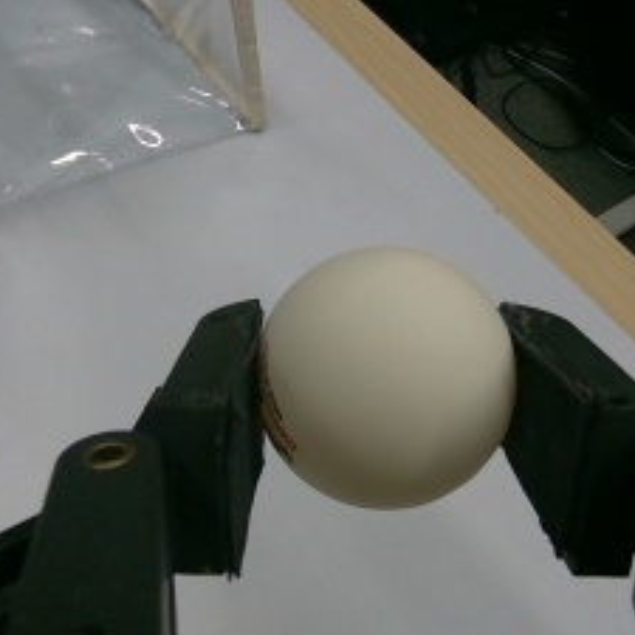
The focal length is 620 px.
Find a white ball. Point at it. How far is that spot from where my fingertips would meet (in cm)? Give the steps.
Where the fingertips would meet: at (377, 351), depth ≈ 11.2 cm
White ball: at (385, 351), depth ≈ 8.2 cm
Forward = object depth − fingertip depth = 8.2 − 11.2 = -3.0 cm
Right of the fingertips ≈ -0.1 cm
Down from the fingertips ≈ -0.2 cm
Distance = √(forward² + right² + down²) = √((-3.0)² + (-0.1)² + (-0.2)²) = 3.0 cm
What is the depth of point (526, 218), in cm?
42.7
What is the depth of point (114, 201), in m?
0.314
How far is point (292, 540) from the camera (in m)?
0.245
